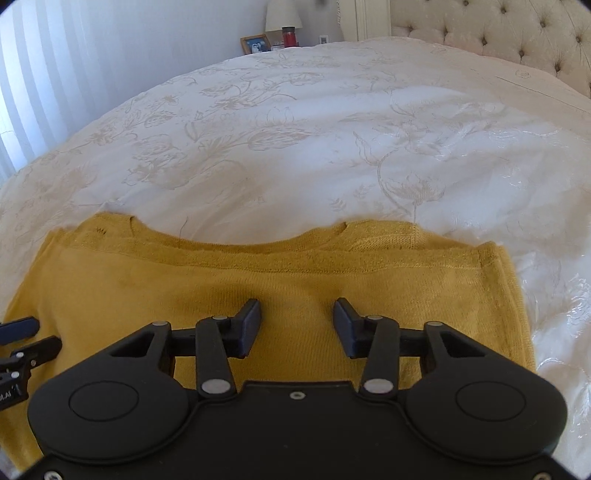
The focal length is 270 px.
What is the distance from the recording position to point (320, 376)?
11.6 cm

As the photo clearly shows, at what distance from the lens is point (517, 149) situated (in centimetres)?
24.0

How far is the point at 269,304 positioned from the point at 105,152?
39.6 centimetres

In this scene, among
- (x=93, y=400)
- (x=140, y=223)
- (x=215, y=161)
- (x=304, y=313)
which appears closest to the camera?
(x=93, y=400)

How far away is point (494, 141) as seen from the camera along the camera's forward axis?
251 mm

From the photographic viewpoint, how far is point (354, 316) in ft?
0.339

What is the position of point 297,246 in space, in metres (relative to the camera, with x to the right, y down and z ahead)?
(-0.002, 0.002, 0.181)

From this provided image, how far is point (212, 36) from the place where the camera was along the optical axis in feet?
3.618

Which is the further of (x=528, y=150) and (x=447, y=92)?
(x=447, y=92)

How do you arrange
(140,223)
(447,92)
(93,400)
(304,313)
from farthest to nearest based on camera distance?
(447,92) > (140,223) > (304,313) > (93,400)

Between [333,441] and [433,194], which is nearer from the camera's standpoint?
[333,441]

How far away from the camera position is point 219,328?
95 millimetres

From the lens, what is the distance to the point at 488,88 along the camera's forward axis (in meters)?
0.369

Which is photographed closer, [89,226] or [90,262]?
[90,262]

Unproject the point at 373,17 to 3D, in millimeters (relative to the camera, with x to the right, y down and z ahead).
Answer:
(325, -1006, 887)

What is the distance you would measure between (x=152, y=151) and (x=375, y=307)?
0.321 metres

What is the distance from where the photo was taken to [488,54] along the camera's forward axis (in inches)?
25.48

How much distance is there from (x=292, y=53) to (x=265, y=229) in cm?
70.0

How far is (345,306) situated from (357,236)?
0.073m

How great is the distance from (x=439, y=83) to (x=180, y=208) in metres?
0.462

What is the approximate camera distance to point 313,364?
12.1cm

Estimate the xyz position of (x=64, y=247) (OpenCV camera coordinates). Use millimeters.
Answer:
(-239, 5, 203)

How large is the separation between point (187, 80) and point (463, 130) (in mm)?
588
